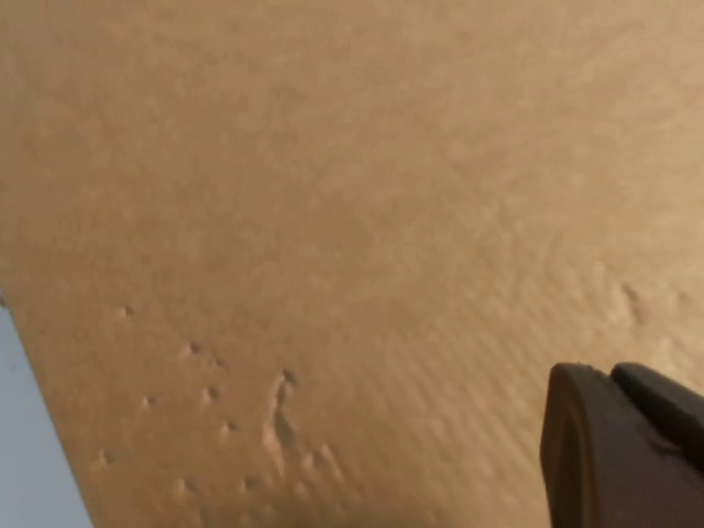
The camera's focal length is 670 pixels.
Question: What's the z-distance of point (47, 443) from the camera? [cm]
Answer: about 13.0 centimetres

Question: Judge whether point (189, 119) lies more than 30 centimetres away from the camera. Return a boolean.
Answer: false

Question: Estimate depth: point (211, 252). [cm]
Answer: about 16.0 centimetres

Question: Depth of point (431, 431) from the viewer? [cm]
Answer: about 14.2 centimetres

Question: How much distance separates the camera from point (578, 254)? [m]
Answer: about 0.177 metres

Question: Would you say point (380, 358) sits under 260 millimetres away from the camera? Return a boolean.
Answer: true

